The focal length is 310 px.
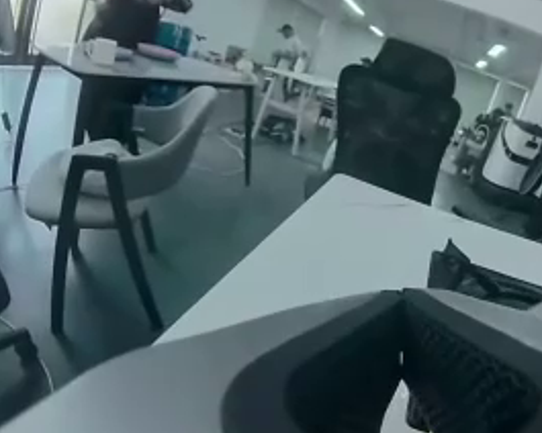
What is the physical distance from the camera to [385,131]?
104.0 centimetres

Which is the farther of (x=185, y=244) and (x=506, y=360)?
(x=185, y=244)

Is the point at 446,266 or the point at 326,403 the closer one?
the point at 326,403

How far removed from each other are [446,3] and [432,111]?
11.315 feet

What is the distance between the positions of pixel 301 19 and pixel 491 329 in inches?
274.29

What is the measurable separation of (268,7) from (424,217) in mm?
6142

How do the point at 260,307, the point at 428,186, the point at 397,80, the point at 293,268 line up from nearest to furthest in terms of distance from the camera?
1. the point at 260,307
2. the point at 293,268
3. the point at 397,80
4. the point at 428,186

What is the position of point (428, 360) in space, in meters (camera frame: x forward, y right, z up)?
(0.090, 0.045, -0.049)

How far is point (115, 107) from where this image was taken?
44.99 inches

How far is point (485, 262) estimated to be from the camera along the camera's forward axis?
46.7 centimetres

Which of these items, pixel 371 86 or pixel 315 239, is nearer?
pixel 315 239

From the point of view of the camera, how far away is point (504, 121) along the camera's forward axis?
273.3 cm

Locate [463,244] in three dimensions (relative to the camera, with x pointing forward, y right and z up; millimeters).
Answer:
(515, 349, -69)

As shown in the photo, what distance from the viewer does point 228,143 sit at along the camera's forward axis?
2.956 metres

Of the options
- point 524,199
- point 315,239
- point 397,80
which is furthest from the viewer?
point 524,199

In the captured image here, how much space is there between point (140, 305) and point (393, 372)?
4.227 ft

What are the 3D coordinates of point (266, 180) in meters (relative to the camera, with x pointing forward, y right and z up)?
(2.424, -0.035, 0.265)

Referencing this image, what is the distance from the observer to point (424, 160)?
106.6 centimetres

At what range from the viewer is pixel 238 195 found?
7.094ft

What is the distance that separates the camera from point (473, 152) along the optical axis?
398.9 centimetres

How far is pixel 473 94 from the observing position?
430.1 centimetres

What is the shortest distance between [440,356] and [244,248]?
1.611 meters

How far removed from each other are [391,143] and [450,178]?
3116 millimetres
